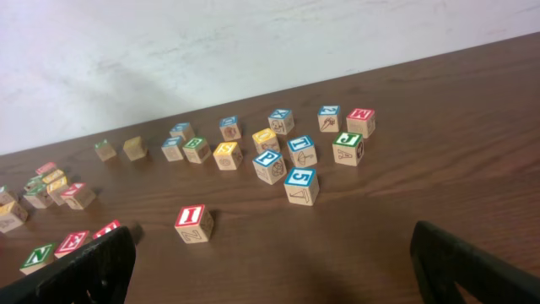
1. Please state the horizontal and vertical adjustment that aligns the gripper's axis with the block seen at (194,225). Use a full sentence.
The in-plane displacement from the gripper axis to the block seen at (194,225) amounts to 79 mm left and 122 mm down.
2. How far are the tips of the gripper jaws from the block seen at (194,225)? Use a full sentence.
Distance from the claw tips to the block seen at (194,225) is estimated at 217 mm.
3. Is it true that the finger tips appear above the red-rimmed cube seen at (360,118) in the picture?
No.
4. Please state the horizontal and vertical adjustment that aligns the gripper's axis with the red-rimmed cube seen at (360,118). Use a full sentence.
The sideways and vertical offset from the gripper's axis to the red-rimmed cube seen at (360,118) is 127 mm right and 45 mm down.
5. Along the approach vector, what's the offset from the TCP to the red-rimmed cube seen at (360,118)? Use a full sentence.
Depth-wise, along the approach, the red-rimmed cube seen at (360,118) lies in front of the fingers by 290 mm.
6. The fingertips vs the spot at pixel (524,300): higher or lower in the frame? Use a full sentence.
In the frame, the fingertips appear higher than the spot at pixel (524,300).
